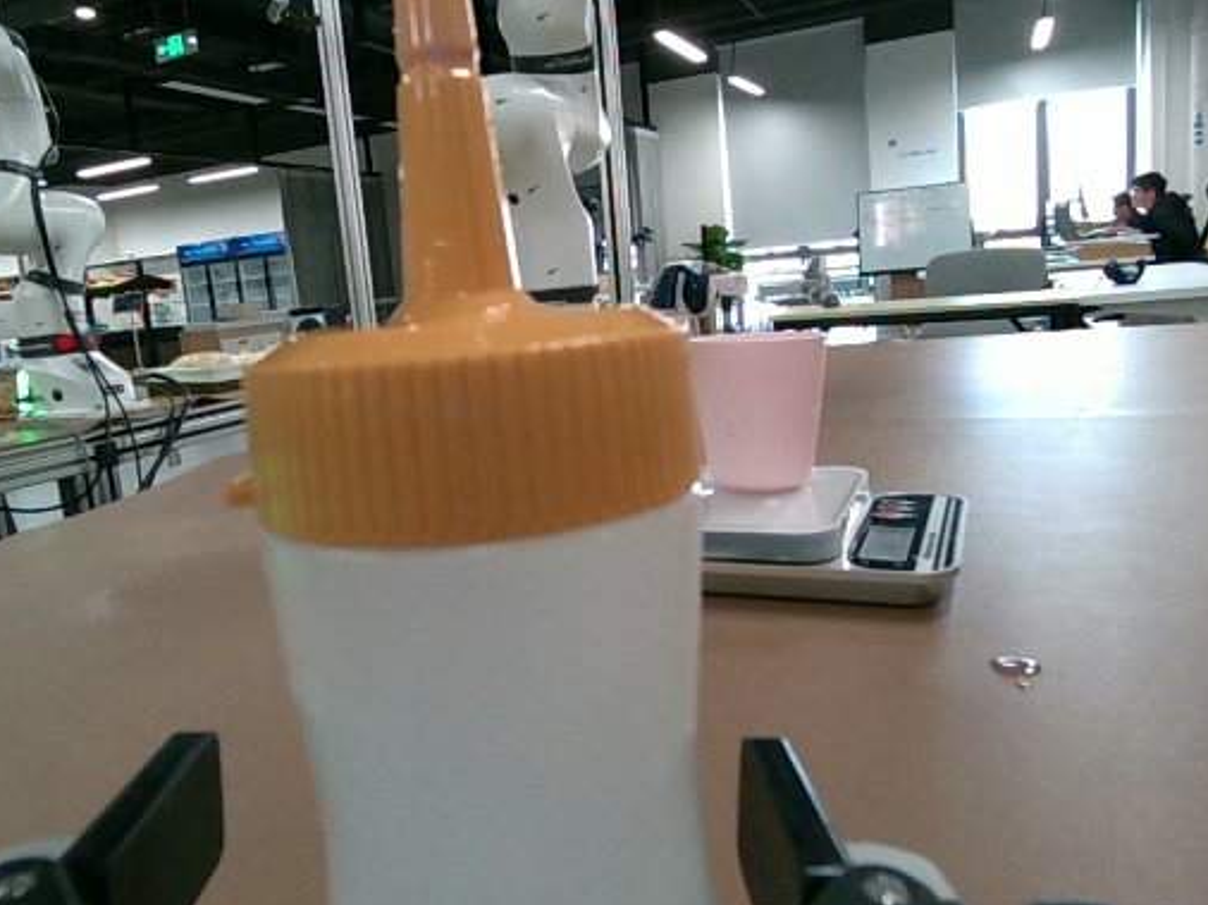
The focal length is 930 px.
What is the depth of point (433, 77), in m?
0.106
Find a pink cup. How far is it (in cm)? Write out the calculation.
Position in the image: (760, 383)
Opposite edges: (757, 335), (757, 490)
Size in pixels = 490 - 335 = 155 px
True size ≈ 8.5 cm
Depth = focal length · true size / size in pixels = 930 · 8.5 / 155 = 51.0 cm
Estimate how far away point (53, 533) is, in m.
0.715
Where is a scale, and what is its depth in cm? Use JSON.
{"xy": [827, 538], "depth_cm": 43.5}
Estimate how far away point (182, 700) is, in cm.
39.2
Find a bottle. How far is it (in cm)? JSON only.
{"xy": [478, 464], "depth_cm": 8.7}
